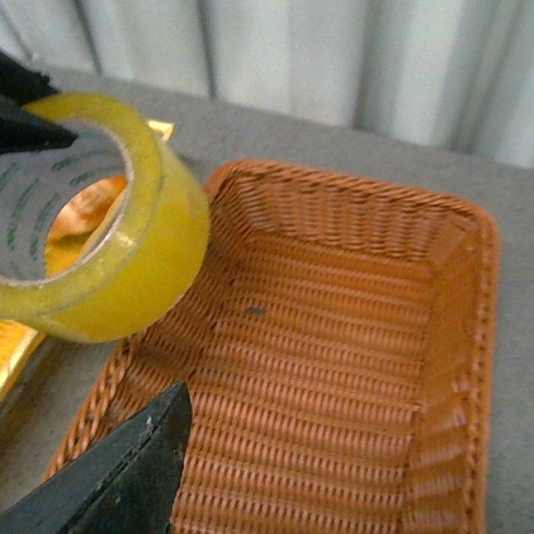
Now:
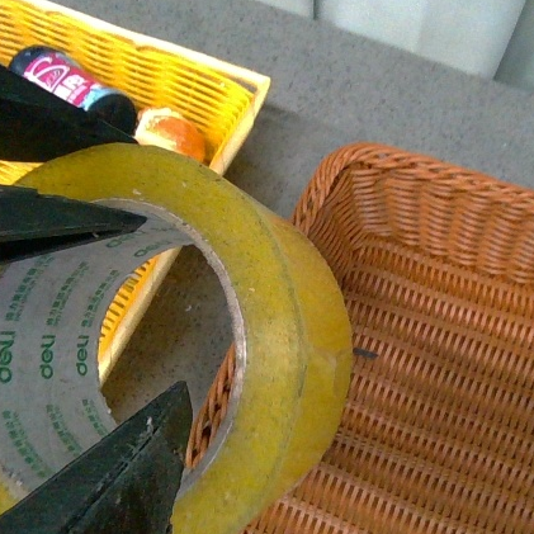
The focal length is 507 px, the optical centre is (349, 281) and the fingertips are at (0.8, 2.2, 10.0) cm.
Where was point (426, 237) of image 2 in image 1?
[301, 227]
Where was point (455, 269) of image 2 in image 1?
[325, 248]
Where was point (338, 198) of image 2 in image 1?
[226, 198]
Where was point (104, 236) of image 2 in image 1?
[53, 145]
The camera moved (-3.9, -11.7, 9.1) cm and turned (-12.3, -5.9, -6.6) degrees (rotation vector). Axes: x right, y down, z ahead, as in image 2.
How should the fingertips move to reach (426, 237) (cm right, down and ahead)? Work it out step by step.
Same point in image 1: (301, 227)
Lens distortion: small
With the camera's turn undone = (301, 227) rotated by (12.3, 5.9, 6.6) degrees = (366, 111)
Disparity in y = 111 − 237 = -126 px
Pixels from centre = 111 − 281 = -170 px
Depth = (focal length × move down − pixels from centre × move ahead) ÷ disparity = (507 × (-11.7) − (-170) × 9.1) ÷ (-126) = (-5931.9 − (-1547)) ÷ (-126) = -4384.9 ÷ (-126) = 34.8 cm
Right of the camera = (x − centre x) × depth ÷ focal length = (426 − 349) × 34.8 ÷ 507 = 5.3 cm
Down from the camera = (y − centre y) × depth ÷ focal length = (237 − 281) × 34.8 ÷ 507 = -3.0 cm
Offset = (right, down, depth) − fingertips = (5.3, -3.0, 34.8) − (0.8, 2.2, 10.0) = (4.5, -5.2, 24.8) cm
Between the fingers? no
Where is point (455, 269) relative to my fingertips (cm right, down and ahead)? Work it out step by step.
Same point in image 1: (325, 248)
Lens distortion: small
With the camera's turn undone = (325, 248) rotated by (12.3, 5.9, 6.6) degrees = (388, 136)
Disparity in y = 136 − 269 = -133 px
Pixels from centre = 136 − 281 = -145 px
Depth = (focal length × move down − pixels from centre × move ahead) ÷ disparity = (507 × (-11.7) − (-145) × 9.1) ÷ (-133) = (-5931.9 − (-1319.5)) ÷ (-133) = -4612.4 ÷ (-133) = 34.7 cm
Right of the camera = (x − centre x) × depth ÷ focal length = (455 − 349) × 34.7 ÷ 507 = 7.3 cm
Down from the camera = (y − centre y) × depth ÷ focal length = (269 − 281) × 34.7 ÷ 507 = -0.8 cm
Offset = (right, down, depth) − fingertips = (7.3, -0.8, 34.7) − (0.8, 2.2, 10.0) = (6.5, -3.0, 24.7) cm
Between the fingers? no
